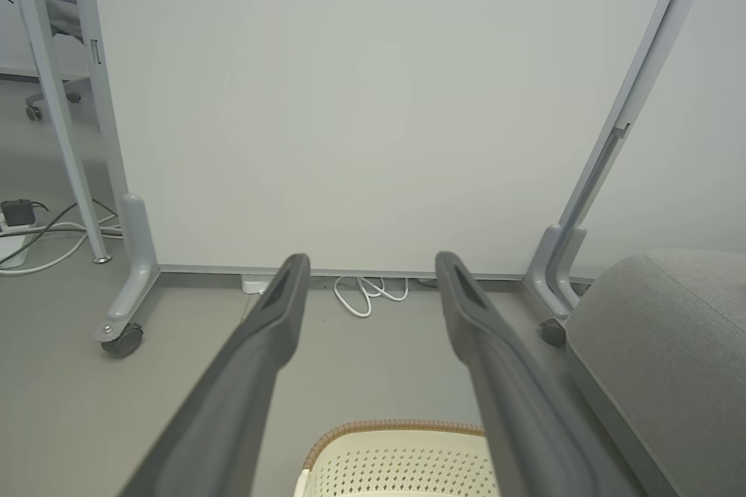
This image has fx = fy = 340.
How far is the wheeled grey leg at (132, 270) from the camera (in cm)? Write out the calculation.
Real size: about 28.1 cm
Endpoints: (116, 354), (145, 208)
Apparent size = sqrt((145 - 116)^2 + (354 - 208)^2) = 149 px
Distance from the camera = focal length * real size / apparent size = 340 * 28.1 / 149 = 64.1 cm
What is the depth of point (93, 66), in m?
0.523
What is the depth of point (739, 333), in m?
0.408
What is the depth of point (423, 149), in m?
0.692
